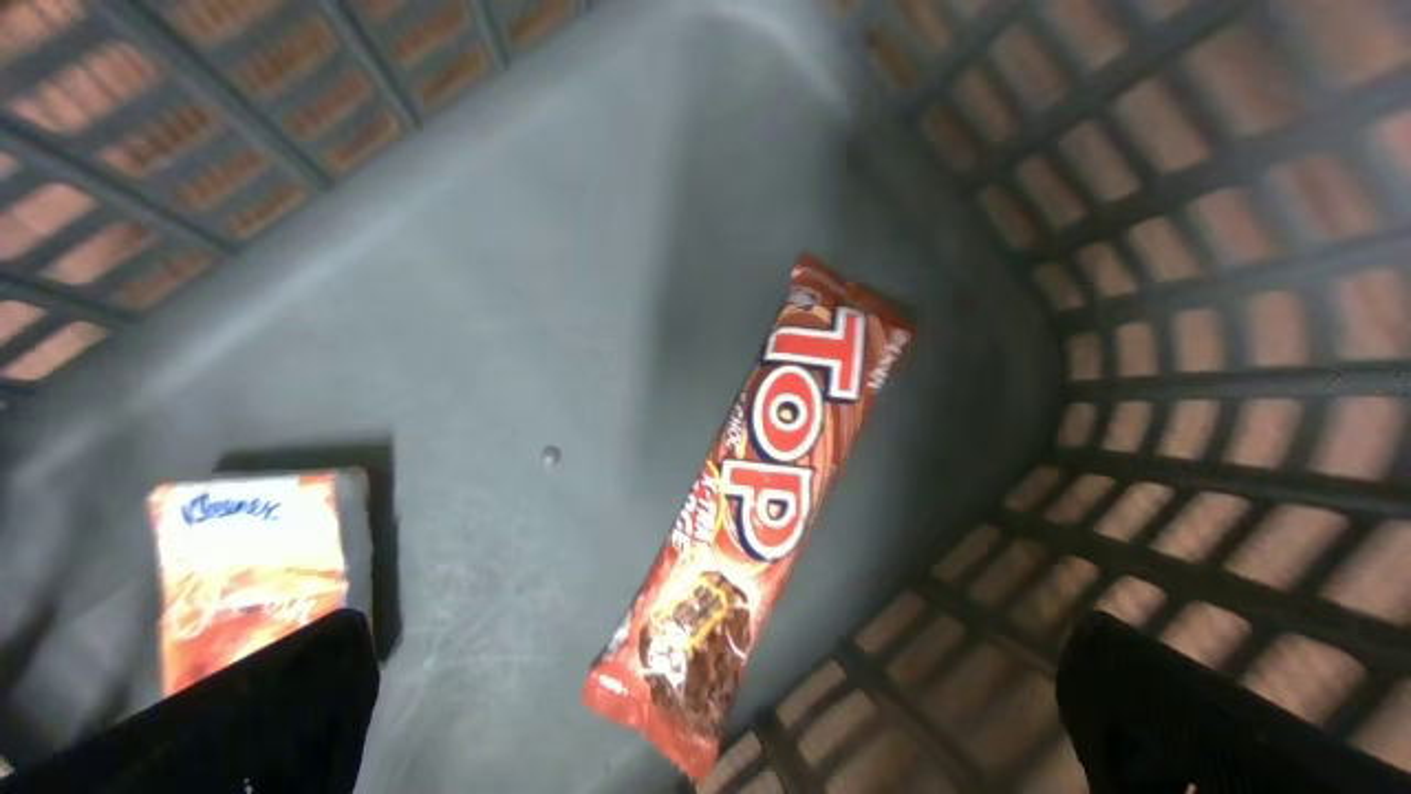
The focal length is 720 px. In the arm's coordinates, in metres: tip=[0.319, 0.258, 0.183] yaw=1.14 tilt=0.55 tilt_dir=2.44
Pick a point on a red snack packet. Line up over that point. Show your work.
Red snack packet: pixel (664, 676)
Going straight down, the gripper lands at: (633, 524)
Error right in the picture ≈ 0.011 m
Error up in the picture ≈ -0.050 m
Picture right, in the arm's axes = (cos(yaw), sin(yaw)) = (cos(1.14), sin(1.14)) = (0.418, 0.909)
Picture up, in the arm's axes = (-sin(yaw), cos(yaw)) = (-0.909, 0.418)
Move = error right · picture right + error up · picture up = 0.011 · (0.418, 0.909) + (-0.050) · (-0.909, 0.418) = (0.050, -0.011) m
Target = tip + move = (0.319, 0.258) + (0.050, -0.011) = (0.369, 0.247) m
Distance to move = √(0.050² + (-0.011)²) = 0.051 m
Lined up already (within 0.02 m)? 0.051 ≥ 0.02, so no
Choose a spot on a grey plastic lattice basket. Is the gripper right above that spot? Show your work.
Grey plastic lattice basket: pixel (1105, 173)
Going straight down, the gripper lands at: (633, 524)
Error right in the picture ≈ 0.136 m
Error up in the picture ≈ 0.111 m
Picture right, in the arm's axes = (cos(yaw), sin(yaw)) = (cos(1.14), sin(1.14)) = (0.418, 0.909)
Picture up, in the arm's axes = (-sin(yaw), cos(yaw)) = (-0.909, 0.418)
Move = error right · picture right + error up · picture up = 0.136 · (0.418, 0.909) + 0.111 · (-0.909, 0.418) = (-0.044, 0.170) m
Target = tip + move = (0.319, 0.258) + (-0.044, 0.170) = (0.275, 0.428) m
Distance to move = √((-0.044)² + 0.170²) = 0.176 m
Lined up (within 0.02 m)? 0.176 ≥ 0.02, so no
